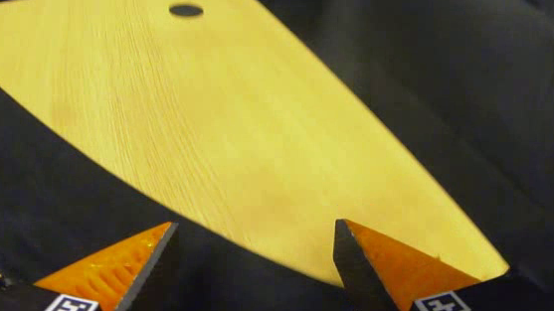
[request] Find the depth of the spot at (372,125). I need it in cm. Digits only.
[reply] 34.5
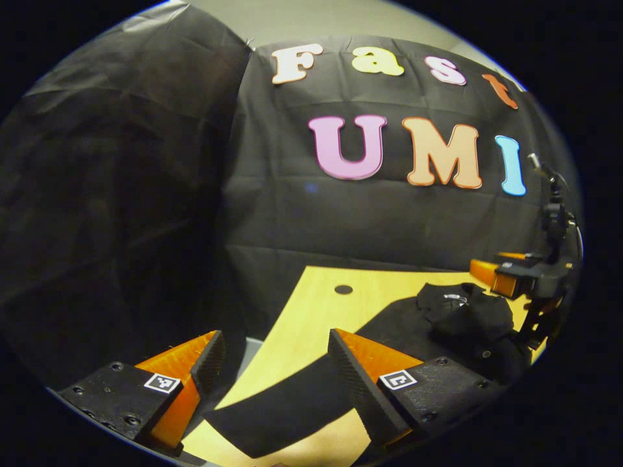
[request] Find the depth of the spot at (355,198). I need it in cm. Digits only.
[reply] 75.2
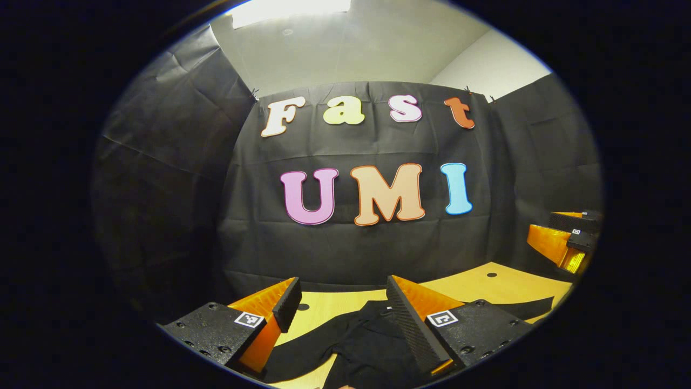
[request] Find the depth of the spot at (397,159). I need it in cm. Digits only.
[reply] 76.9
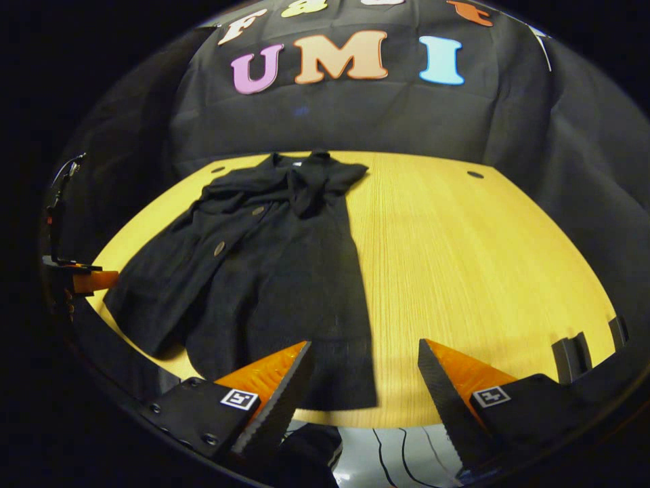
[request] Find the depth of the spot at (426,288). I need it in cm. Digits only.
[reply] 23.3
